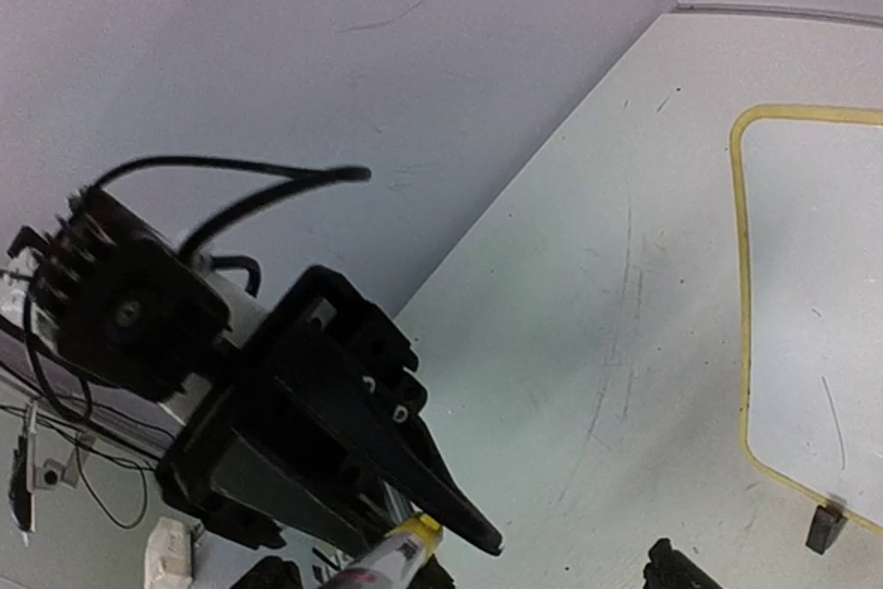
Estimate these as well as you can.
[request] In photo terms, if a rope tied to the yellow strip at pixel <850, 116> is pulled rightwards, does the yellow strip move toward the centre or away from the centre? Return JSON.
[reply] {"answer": "away from the centre"}
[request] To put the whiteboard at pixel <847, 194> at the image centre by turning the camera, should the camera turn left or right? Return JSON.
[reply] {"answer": "right"}
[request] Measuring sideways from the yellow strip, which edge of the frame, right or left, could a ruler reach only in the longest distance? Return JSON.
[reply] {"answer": "left"}
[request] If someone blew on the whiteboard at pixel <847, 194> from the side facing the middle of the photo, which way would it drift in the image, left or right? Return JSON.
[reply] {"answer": "right"}
